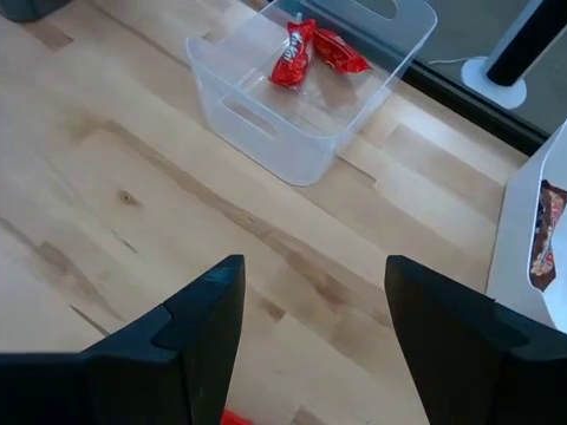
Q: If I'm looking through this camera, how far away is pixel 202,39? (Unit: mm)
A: roughly 392 mm
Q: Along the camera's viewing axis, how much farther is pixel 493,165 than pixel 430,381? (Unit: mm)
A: roughly 284 mm
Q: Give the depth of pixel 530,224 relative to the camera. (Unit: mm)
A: roughly 274 mm
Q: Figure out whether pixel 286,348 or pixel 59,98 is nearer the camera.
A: pixel 286,348
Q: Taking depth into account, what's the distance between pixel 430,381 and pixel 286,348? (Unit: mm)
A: roughly 199 mm
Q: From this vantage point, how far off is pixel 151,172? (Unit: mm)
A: roughly 317 mm
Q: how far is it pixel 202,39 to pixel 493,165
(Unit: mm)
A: roughly 319 mm
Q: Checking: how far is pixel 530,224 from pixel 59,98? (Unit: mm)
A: roughly 403 mm
